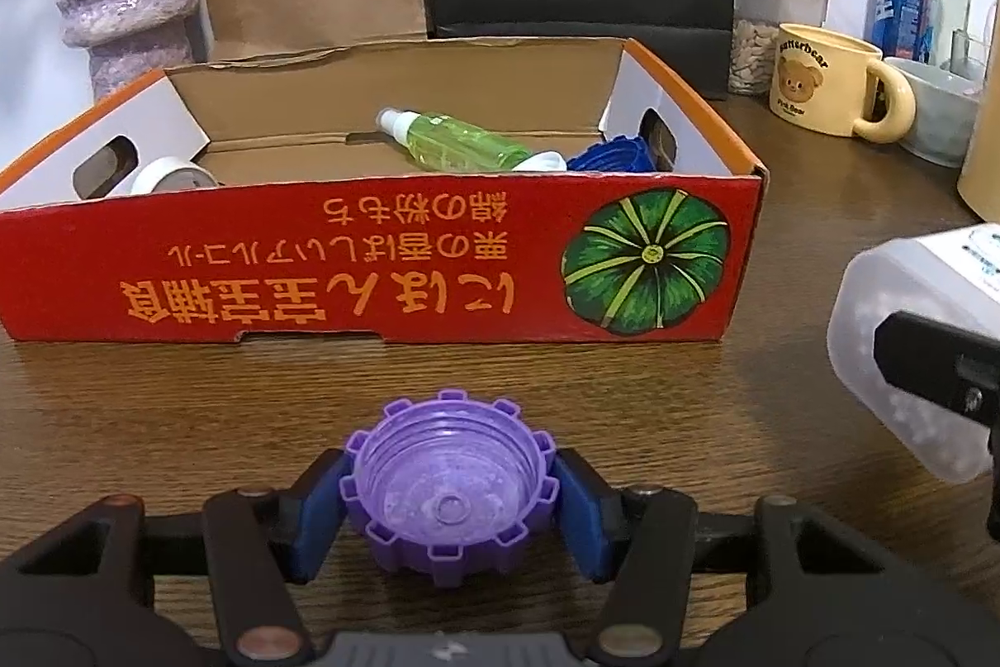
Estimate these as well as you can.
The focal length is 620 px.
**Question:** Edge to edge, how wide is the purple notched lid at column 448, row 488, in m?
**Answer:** approximately 0.048 metres

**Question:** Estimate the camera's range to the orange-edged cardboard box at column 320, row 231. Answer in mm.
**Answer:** approximately 201 millimetres

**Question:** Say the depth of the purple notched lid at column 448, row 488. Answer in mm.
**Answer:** approximately 147 millimetres

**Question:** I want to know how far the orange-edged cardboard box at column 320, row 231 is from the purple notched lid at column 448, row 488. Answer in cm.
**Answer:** approximately 9.8 centimetres

